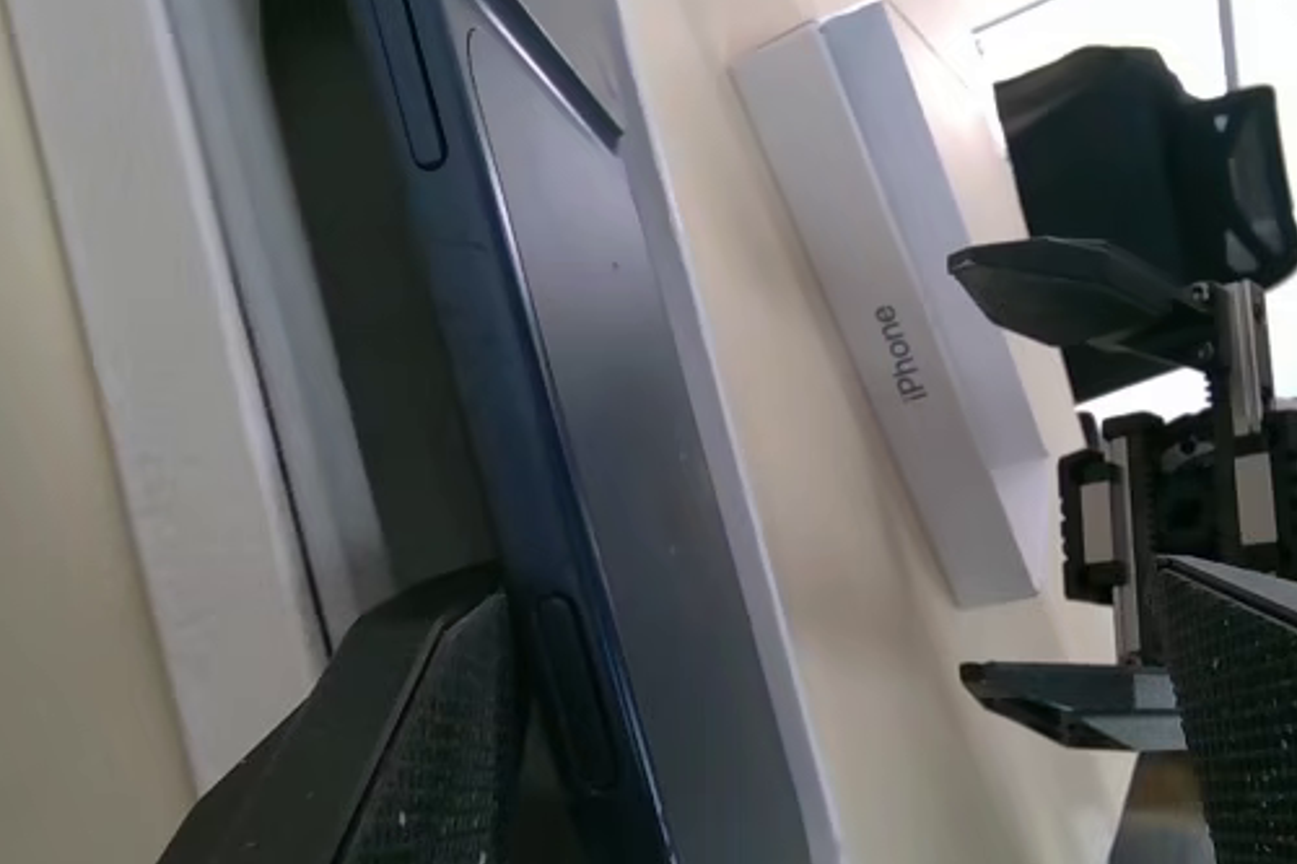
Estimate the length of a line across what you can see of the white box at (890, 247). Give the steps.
Real span: about 19.7 cm
Edge pixels: (803, 26), (1026, 594)
Apparent span = sqrt((1026 - 803)^2 + (594 - 26)^2) = 610 px
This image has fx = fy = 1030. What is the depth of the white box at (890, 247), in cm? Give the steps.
Distance from the camera = focal length * real span / apparent span = 1030 * 19.7 / 610 = 33.3 cm
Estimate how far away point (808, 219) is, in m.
0.32
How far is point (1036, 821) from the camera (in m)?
0.37
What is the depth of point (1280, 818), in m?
0.08
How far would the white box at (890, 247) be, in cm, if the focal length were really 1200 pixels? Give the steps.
Distance from the camera = focal length * real span / apparent span = 1200 * 19.7 / 610 = 38.8 cm
